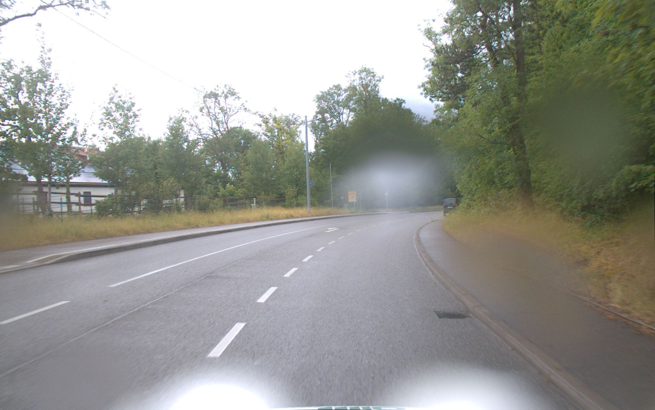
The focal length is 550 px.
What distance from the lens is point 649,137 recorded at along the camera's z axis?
10.9 m

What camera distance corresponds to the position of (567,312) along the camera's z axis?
270 inches

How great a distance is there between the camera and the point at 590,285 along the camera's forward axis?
24.9ft

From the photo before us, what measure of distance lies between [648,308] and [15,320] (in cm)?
756

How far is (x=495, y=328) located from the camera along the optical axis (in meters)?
6.84

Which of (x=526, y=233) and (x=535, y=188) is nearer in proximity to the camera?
(x=526, y=233)

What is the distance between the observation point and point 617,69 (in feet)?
21.6

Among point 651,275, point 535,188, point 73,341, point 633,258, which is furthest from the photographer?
point 535,188

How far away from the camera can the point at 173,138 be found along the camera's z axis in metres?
42.3

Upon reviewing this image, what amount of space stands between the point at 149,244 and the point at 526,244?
12432mm

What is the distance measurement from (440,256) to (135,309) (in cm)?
896

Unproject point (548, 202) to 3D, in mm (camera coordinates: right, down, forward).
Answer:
(6009, 12, 15348)

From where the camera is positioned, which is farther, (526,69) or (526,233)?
(526,69)

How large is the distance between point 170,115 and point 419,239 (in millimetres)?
28318

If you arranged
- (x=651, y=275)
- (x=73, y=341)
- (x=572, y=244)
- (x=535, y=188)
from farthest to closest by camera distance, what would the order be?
1. (x=535, y=188)
2. (x=572, y=244)
3. (x=651, y=275)
4. (x=73, y=341)

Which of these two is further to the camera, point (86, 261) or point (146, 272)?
point (86, 261)

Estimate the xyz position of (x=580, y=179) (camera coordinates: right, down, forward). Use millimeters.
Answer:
(5478, -474, 12208)

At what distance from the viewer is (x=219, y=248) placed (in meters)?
17.2

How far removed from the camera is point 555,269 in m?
9.03

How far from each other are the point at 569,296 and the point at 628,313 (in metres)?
1.33

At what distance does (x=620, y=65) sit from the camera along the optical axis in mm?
6681

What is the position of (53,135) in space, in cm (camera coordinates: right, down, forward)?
(-1346, -301, 2648)

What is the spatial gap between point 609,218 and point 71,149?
85.7 feet
